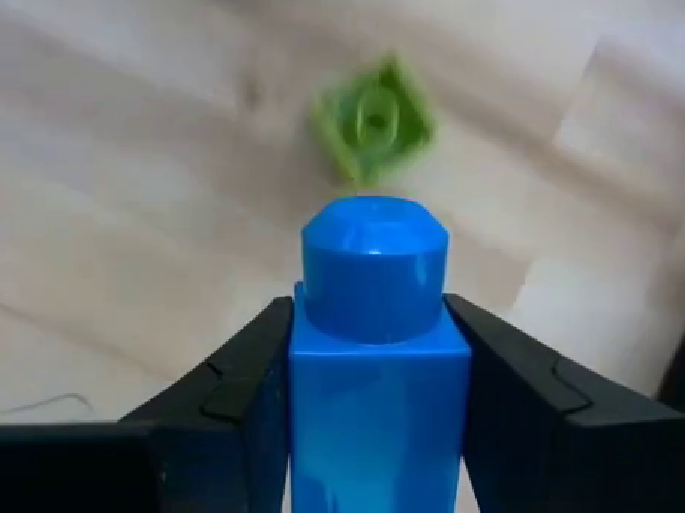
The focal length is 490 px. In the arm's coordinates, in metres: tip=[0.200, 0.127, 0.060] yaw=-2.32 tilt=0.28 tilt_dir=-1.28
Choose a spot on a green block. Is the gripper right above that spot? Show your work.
Green block: at (373, 117)
Spot straight below the gripper: (378, 324)
Error right in the picture ~ 0.010 m
Error up in the picture ~ 0.052 m
Picture right, in the arm's axes = (cos(yaw), sin(yaw)) = (cos(-2.32), sin(-2.32)) = (-0.681, -0.732)
Picture up, in the arm's axes = (-sin(yaw), cos(yaw)) = (0.732, -0.681)
Move = error right * picture right + error up * picture up = 0.010 * (-0.681, -0.732) + 0.052 * (0.732, -0.681) = (0.031, -0.043) m
Target = tip + move = (0.200, 0.127) + (0.031, -0.043) = (0.231, 0.084) m
Length of the move = sqrt(0.031**2 + (-0.043)**2) = 0.053 m
Lined up (within 0.02 m)? 0.053 >= 0.02, so no
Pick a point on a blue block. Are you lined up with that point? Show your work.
Blue block: at (370, 354)
Spot straight below the gripper: (378, 324)
Error right in the picture ~ -0.008 m
Error up in the picture ~ 0.004 m
Picture right, in the arm's axes = (cos(yaw), sin(yaw)) = (cos(-2.32), sin(-2.32)) = (-0.681, -0.732)
Picture up, in the arm's axes = (-sin(yaw), cos(yaw)) = (0.732, -0.681)
Move = error right * picture right + error up * picture up = -0.008 * (-0.681, -0.732) + 0.004 * (0.732, -0.681) = (0.008, 0.003) m
Target = tip + move = (0.200, 0.127) + (0.008, 0.003) = (0.208, 0.130) m
Length of the move = sqrt(0.008**2 + 0.003**2) = 0.009 m
Lined up (within 0.02 m)? 0.009 < 0.02, so yes
